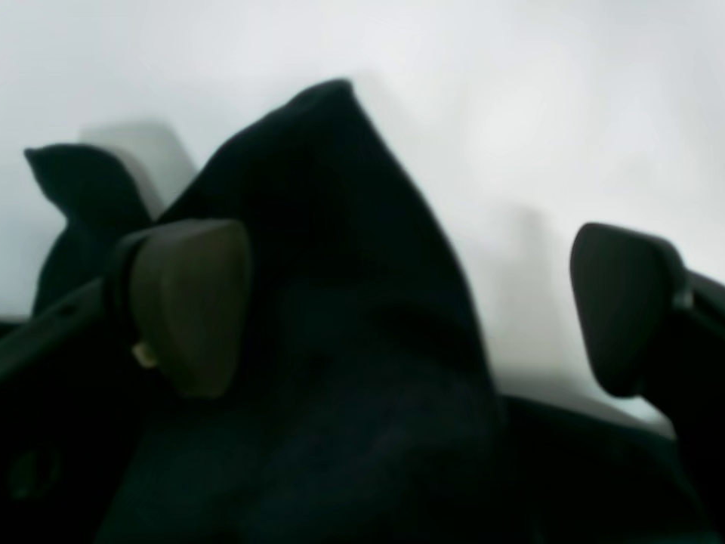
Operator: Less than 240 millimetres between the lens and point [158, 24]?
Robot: Yes
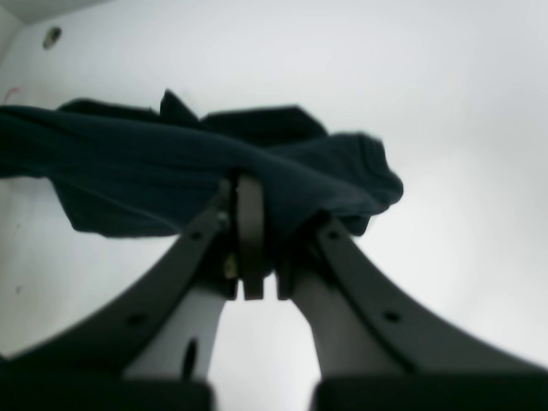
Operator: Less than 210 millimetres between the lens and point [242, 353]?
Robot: No
